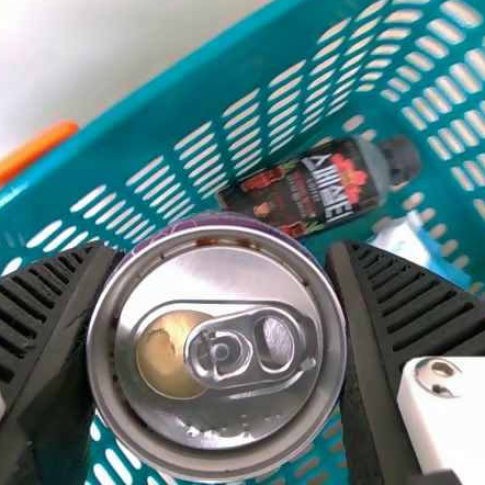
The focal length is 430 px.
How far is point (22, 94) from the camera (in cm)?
28.5
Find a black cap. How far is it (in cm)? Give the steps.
Pixel: (401, 153)
Edges: (393, 137), (409, 179)
Apparent span = sqrt((409 - 393)**2 + (179 - 137)**2) = 45 px
True span ~ 3.6 cm
Distance = focal length * true span / apparent span = 430 * 3.6 / 45 = 34.4 cm
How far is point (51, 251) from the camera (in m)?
0.249
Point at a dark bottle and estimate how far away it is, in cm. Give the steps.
Pixel: (323, 188)
Edges: (307, 151), (338, 223)
Apparent span = sqrt((338 - 307)**2 + (223 - 151)**2) = 78 px
True span ~ 6.0 cm
Distance = focal length * true span / apparent span = 430 * 6.0 / 78 = 33.1 cm
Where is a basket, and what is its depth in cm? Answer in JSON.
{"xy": [457, 54], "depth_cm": 29.4}
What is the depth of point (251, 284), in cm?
9.7
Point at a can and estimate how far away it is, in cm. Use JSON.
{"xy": [217, 328], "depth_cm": 9.4}
